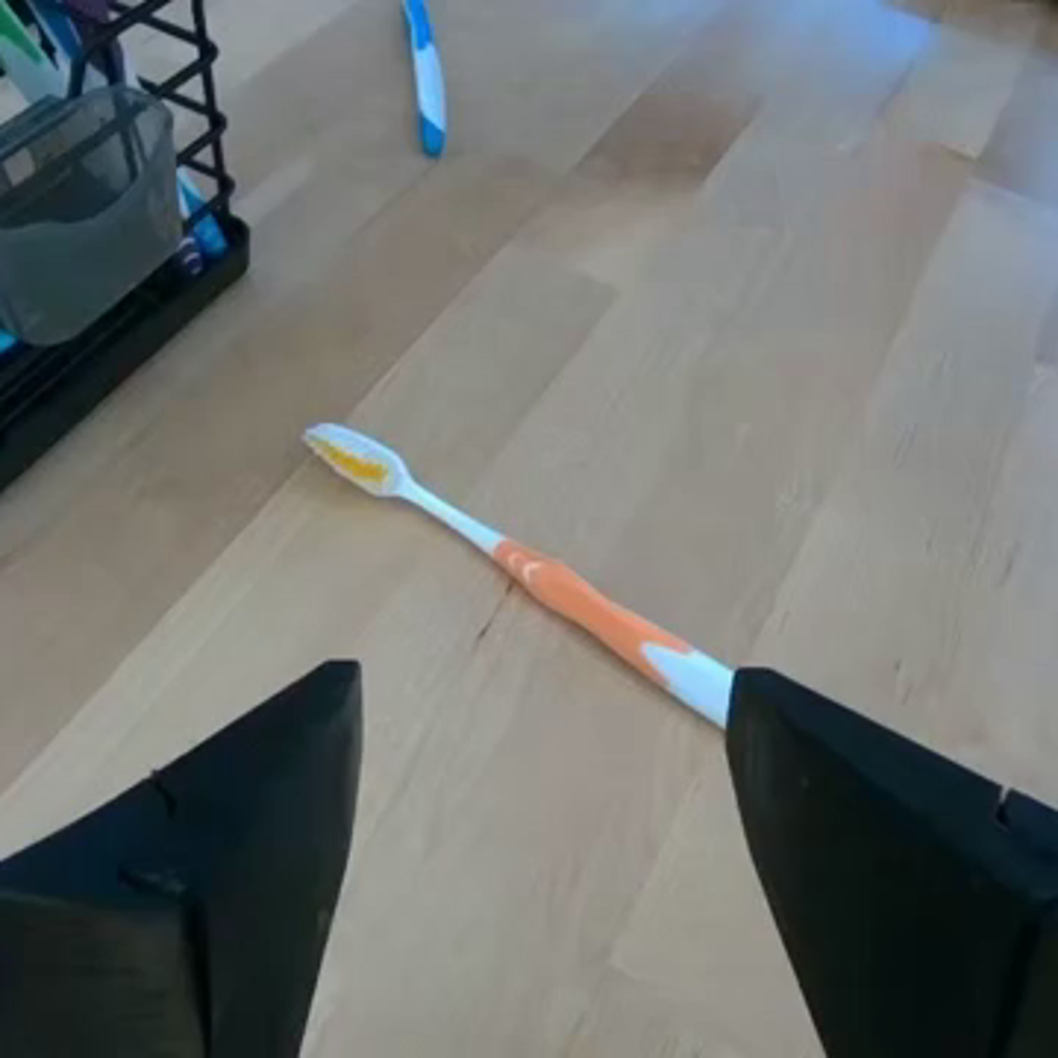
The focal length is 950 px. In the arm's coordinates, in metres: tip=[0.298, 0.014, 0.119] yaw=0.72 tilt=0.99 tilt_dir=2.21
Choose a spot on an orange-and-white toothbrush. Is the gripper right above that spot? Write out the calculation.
Orange-and-white toothbrush: at (365, 459)
Spot straight below the gripper: (433, 968)
Offset right in the image ≈ -0.024 m
Offset up in the image ≈ 0.134 m
Image right, in the arm's axes = (cos(yaw), sin(yaw)) = (cos(0.72), sin(0.72)) = (0.752, 0.659)
Image up, in the arm's axes = (-sin(yaw), cos(yaw)) = (-0.659, 0.752)
Move = offset right · image right + offset up · image up = -0.024 · (0.752, 0.659) + 0.134 · (-0.659, 0.752) = (-0.106, 0.085) m
New position = tip + move = (0.298, 0.014) + (-0.106, 0.085) = (0.192, 0.099) m
Length of the move = √((-0.106)² + 0.085²) = 0.136 m
Lined up (within 0.02 m)? 0.136 ≥ 0.02, so no
